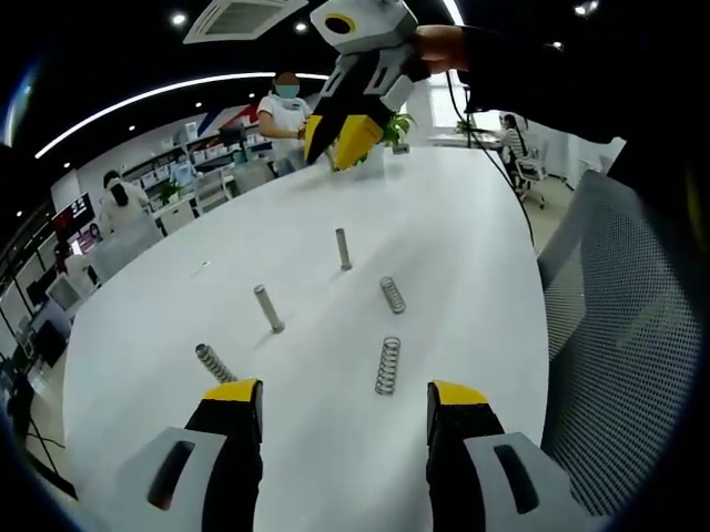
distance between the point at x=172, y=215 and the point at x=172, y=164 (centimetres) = 280.2
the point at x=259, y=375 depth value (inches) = 7.9
